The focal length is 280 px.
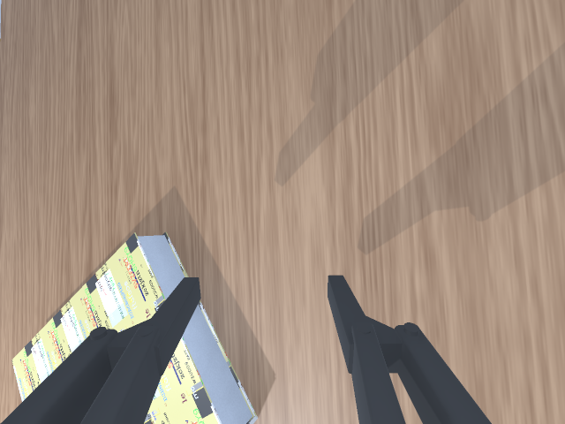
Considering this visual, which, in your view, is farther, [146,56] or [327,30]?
[146,56]

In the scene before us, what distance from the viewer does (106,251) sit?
23.3cm

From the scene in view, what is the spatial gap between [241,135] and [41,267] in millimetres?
260

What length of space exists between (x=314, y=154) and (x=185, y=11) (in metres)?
0.152

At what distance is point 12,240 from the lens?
0.306m

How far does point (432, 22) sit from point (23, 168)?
1.292ft

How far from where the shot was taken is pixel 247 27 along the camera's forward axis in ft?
0.583

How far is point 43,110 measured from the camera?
0.287 m

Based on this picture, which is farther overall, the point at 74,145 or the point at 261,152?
the point at 74,145

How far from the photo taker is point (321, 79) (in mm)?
154

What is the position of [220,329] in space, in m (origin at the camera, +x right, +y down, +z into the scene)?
(-0.040, 0.076, 0.178)

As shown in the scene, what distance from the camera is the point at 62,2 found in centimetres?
27.9

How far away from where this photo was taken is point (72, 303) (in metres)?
0.207

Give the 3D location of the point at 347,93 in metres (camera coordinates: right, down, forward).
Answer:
(0.035, -0.063, 0.148)

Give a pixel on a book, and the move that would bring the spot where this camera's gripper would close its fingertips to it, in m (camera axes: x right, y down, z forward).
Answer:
(131,301), offset (-0.088, 0.023, 0.049)

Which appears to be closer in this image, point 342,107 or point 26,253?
point 342,107

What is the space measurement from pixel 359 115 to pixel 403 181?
0.136ft

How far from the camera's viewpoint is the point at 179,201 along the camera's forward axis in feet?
0.650
